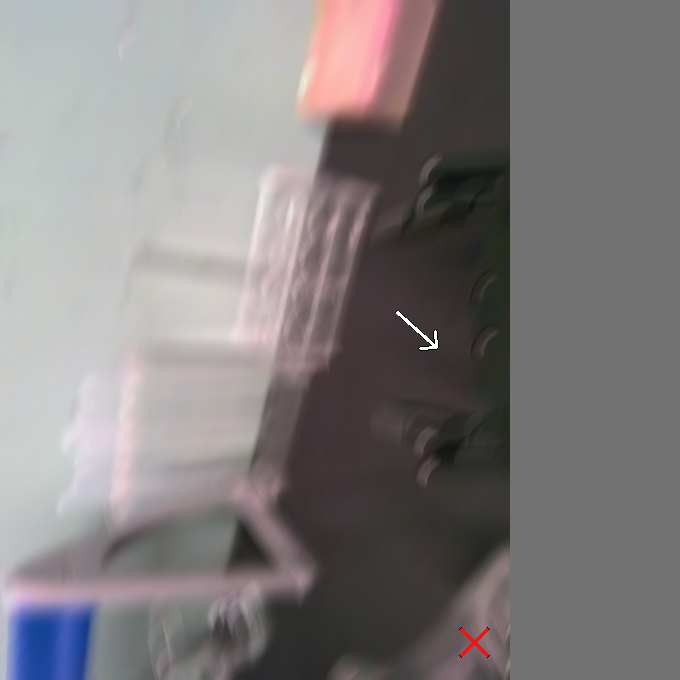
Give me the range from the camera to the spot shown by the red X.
0.214 metres, roughly.
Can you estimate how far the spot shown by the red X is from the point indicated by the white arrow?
Just about 0.176 metres.
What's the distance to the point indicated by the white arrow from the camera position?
Roughly 0.303 metres.
